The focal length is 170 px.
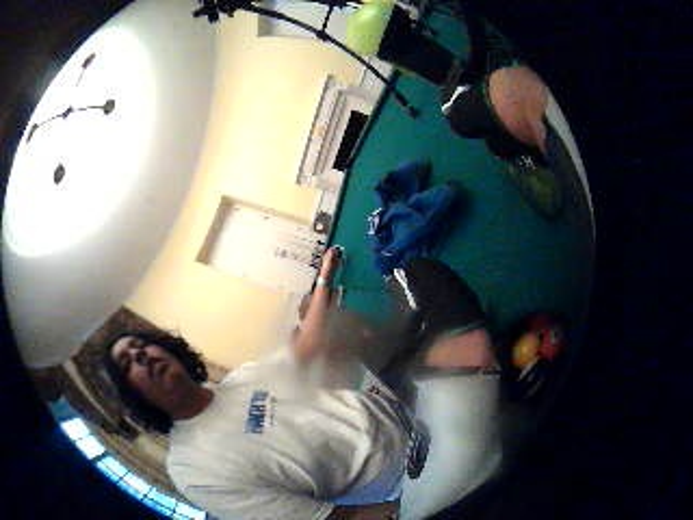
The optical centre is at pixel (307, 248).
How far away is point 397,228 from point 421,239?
6.9 centimetres

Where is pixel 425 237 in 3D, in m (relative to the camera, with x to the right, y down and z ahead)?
(0.203, -0.020, 0.252)

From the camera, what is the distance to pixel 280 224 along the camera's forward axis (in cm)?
312.6

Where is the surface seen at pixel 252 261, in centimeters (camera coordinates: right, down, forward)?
(-97.9, 21.8, 289.4)

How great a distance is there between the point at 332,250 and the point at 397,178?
1.512 feet

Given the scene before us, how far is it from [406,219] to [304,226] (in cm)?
288.4

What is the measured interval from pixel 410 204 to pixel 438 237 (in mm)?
79

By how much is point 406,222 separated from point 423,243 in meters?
0.058

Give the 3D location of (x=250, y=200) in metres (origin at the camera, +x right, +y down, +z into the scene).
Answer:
(-1.064, -0.901, 2.956)

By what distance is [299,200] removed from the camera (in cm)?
301.6

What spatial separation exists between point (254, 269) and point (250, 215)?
106.3 centimetres

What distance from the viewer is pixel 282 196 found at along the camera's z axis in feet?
9.780

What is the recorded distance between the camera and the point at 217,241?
2.904m

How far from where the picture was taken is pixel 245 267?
9.334ft

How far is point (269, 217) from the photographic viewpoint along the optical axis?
10.314 feet

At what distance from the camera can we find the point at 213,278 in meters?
2.617

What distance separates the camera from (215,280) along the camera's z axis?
102.78 inches

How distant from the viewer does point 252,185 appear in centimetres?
289.9
